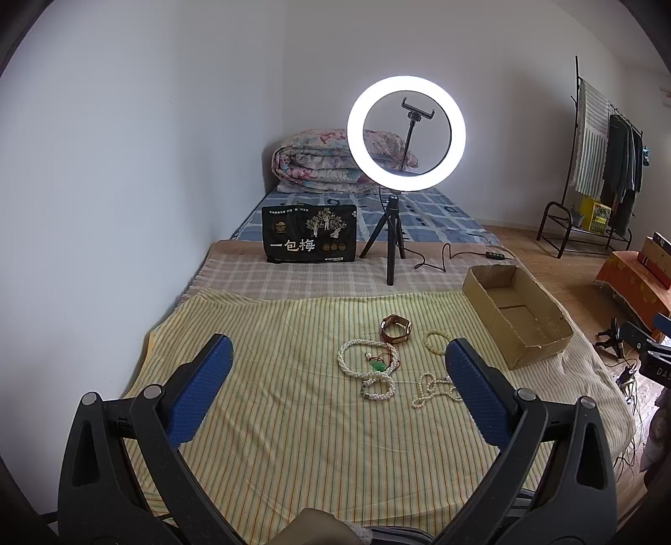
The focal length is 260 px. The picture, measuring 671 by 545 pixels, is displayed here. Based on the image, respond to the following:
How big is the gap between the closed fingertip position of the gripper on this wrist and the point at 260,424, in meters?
0.264

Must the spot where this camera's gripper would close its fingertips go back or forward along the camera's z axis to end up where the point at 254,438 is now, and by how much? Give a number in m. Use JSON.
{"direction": "forward", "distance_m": 0.142}

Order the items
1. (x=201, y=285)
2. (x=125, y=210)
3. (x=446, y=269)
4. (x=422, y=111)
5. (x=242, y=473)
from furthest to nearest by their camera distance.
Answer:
(x=446, y=269) > (x=201, y=285) > (x=422, y=111) > (x=125, y=210) > (x=242, y=473)

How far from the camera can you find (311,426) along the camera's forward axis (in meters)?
0.297

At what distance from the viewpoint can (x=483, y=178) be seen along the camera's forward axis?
1705mm

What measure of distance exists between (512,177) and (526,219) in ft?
1.495

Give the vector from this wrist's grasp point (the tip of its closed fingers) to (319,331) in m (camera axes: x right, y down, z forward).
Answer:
(-0.031, 0.085, 0.323)

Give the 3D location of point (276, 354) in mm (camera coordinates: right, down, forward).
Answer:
(-99, 147, 401)

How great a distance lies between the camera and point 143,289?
0.383m

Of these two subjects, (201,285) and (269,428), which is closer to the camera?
(269,428)

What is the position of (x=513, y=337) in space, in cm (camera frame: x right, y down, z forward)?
(30.5, 12.5, 35.8)

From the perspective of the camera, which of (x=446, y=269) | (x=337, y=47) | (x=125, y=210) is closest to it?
(x=125, y=210)

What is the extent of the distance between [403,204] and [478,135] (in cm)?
106.2

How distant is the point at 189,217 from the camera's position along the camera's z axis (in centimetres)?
55.2

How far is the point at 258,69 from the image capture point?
0.888 meters

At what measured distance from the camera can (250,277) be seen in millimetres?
592

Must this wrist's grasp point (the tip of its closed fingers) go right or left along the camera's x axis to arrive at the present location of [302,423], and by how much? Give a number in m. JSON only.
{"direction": "left", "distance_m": 0.047}

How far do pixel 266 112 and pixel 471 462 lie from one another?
1485 mm

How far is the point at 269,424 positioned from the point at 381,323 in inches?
10.70

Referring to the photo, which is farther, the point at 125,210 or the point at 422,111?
the point at 422,111

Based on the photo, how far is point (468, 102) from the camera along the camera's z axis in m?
1.409

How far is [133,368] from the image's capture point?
1.066ft

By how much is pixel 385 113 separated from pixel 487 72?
3.016ft

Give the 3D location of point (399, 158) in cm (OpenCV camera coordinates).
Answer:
(30.8, -52.3, 116.8)

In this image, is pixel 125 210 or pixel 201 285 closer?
pixel 125 210

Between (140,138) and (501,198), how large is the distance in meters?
2.271

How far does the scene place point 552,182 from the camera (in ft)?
5.365
